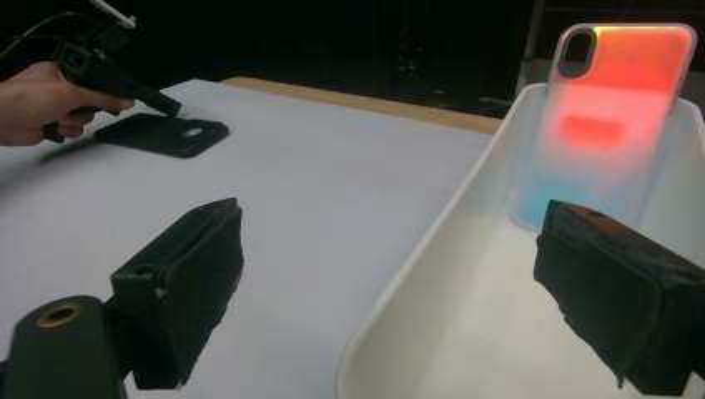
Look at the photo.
Relative to the camera, point (499, 54) is deeper than point (379, 320) by 1621 mm.
In camera coordinates, point (556, 226) has a depth of 90 mm.
Seen from the camera, point (275, 113) lies at a depth of 493 mm.
